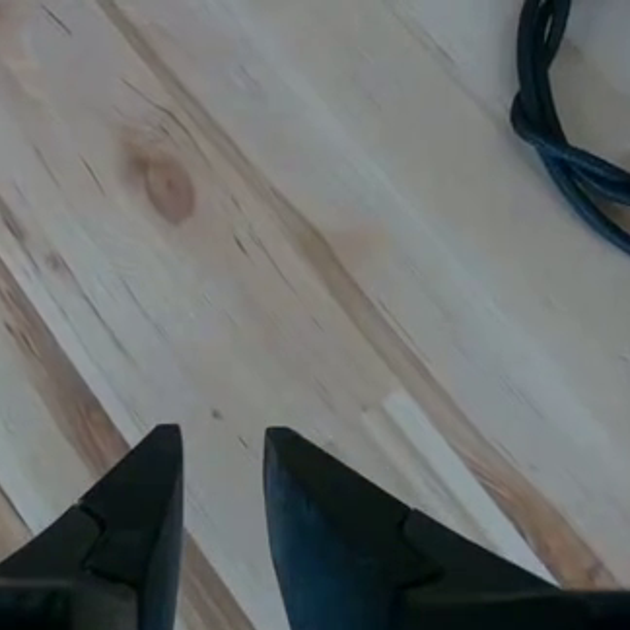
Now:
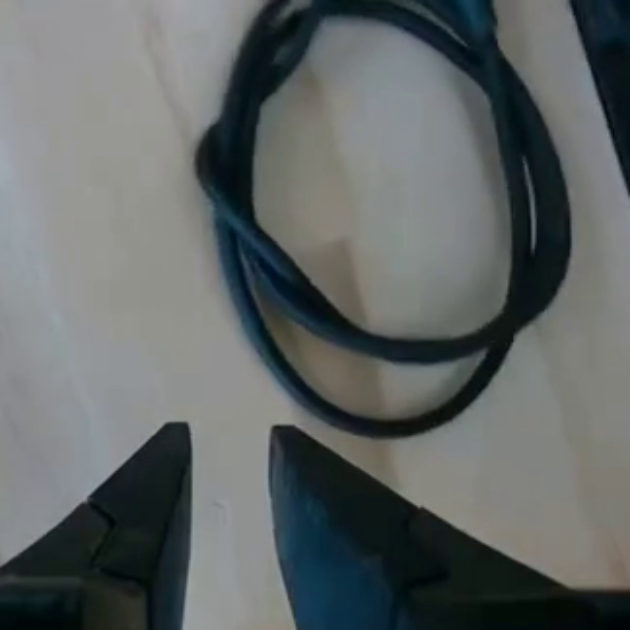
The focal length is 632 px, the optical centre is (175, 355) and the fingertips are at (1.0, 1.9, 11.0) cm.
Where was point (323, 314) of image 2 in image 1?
out of view
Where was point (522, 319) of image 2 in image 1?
out of view
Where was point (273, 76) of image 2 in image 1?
[548, 48]
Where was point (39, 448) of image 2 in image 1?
[479, 353]
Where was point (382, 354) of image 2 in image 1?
out of view
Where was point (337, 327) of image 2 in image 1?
out of view
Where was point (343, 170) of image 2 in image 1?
[622, 91]
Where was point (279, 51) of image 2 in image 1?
[546, 29]
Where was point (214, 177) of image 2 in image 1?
[531, 128]
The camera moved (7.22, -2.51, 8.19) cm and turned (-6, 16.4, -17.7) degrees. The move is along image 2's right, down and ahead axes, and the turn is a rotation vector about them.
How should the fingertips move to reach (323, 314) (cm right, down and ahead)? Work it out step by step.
Match in image 1: out of view, so can't triangulate
Estimated depth ~ 16.3 cm
Right of the camera = (x - centre x) * depth / focal length = (323 - 175) * 16.3 / 632 = 3.8 cm
Down from the camera = (y - centre y) * depth / focal length = (314 - 355) * 16.3 / 632 = -1.1 cm
Offset = (right, down, depth) - fingertips = (3.8, -1.1, 16.3) - (1.0, 1.9, 11.0) = (2.8, -3.0, 5.3) cm
Would closing now pinch that exact spot? no
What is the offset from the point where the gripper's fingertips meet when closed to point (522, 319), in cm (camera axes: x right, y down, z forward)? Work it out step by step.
Match in image 1: out of view, so can't triangulate
Estimated depth ~ 17.0 cm
Right of the camera = (x - centre x) * depth / focal length = (522 - 175) * 17.0 / 632 = 9.3 cm
Down from the camera = (y - centre y) * depth / focal length = (319 - 355) * 17.0 / 632 = -1.0 cm
Offset = (right, down, depth) - fingertips = (9.3, -1.0, 17.0) - (1.0, 1.9, 11.0) = (8.3, -2.9, 6.0) cm
Would closing now pinch that exact spot? no
